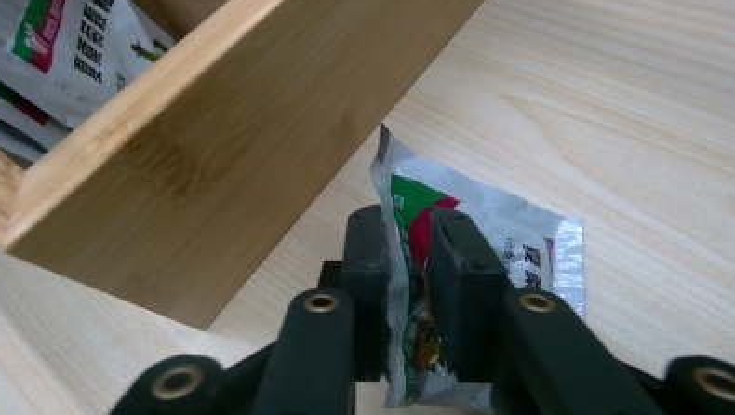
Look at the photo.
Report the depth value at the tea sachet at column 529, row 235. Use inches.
It's about 4.7 inches away.
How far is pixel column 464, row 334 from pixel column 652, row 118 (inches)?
Around 5.2 inches, point to point.
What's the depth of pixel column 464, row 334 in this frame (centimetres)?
I'd say 7.6 centimetres.
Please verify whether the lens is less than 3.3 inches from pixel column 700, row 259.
no
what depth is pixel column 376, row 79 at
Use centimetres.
Estimated at 14.9 centimetres.
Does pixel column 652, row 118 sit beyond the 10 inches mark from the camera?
no
